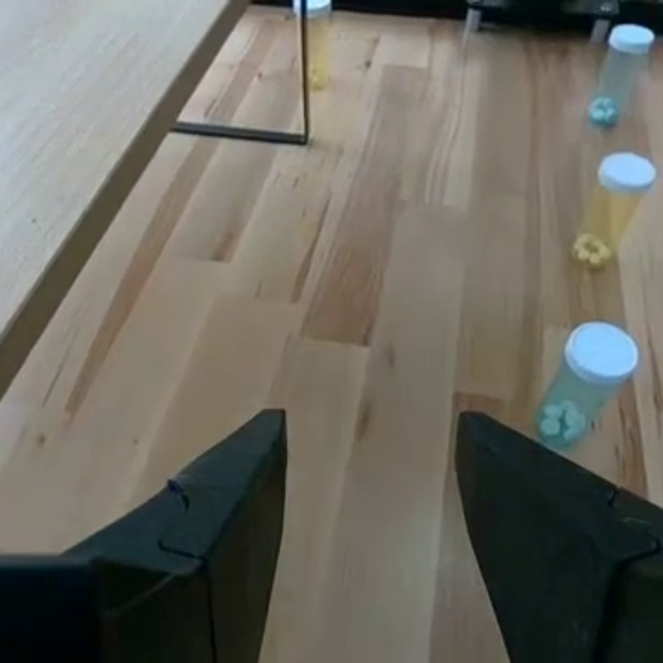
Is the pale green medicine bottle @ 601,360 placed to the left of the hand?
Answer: no
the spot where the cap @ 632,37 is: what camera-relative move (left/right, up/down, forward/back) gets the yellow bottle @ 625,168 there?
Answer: 49 millimeters right, then 111 millimeters up, then 86 millimeters forward
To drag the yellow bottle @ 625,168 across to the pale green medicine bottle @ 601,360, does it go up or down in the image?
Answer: down
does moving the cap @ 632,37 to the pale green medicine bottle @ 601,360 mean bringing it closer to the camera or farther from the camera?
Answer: closer
